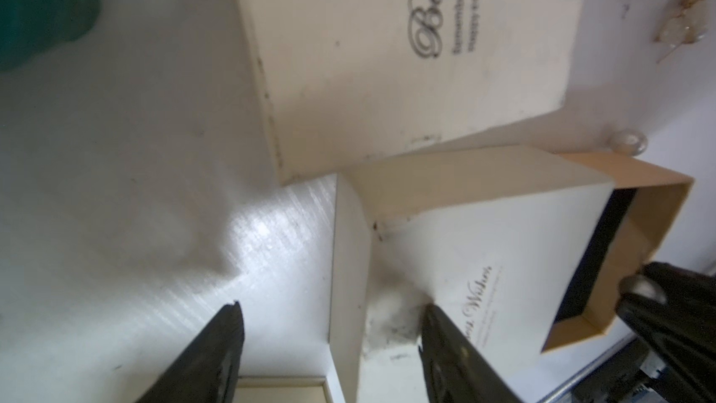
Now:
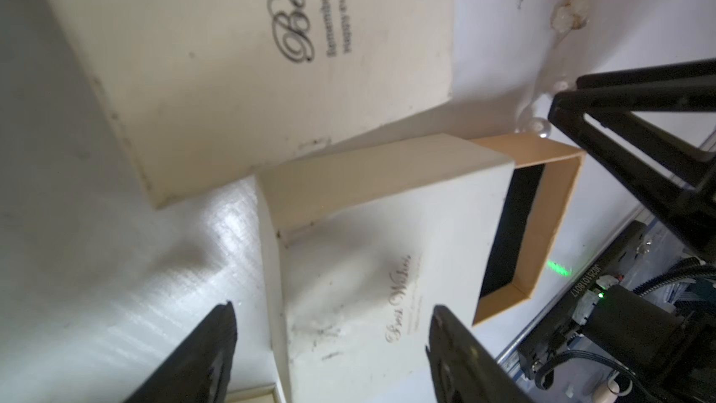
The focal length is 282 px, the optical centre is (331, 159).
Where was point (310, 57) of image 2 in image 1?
[437, 53]
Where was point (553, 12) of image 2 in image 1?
[662, 24]
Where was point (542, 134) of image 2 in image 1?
[636, 156]
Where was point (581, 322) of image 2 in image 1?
[652, 374]
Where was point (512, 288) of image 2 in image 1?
[582, 321]
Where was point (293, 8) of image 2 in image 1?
[430, 4]
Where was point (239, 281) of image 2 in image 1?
[308, 269]
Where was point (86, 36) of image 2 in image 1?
[258, 21]
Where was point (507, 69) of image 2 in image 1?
[602, 83]
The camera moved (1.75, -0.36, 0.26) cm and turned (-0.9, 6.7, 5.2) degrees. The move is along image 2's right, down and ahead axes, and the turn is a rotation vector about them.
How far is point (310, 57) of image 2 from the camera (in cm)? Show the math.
Same point in image 1: (437, 53)
Lens distortion: small, but non-square pixels can throw off triangulation
Depth by eye ≈ 5.8 cm
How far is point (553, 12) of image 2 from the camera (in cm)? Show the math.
Same point in image 1: (662, 24)
Lens distortion: small, but non-square pixels can throw off triangulation
Depth by eye ≈ 13.9 cm
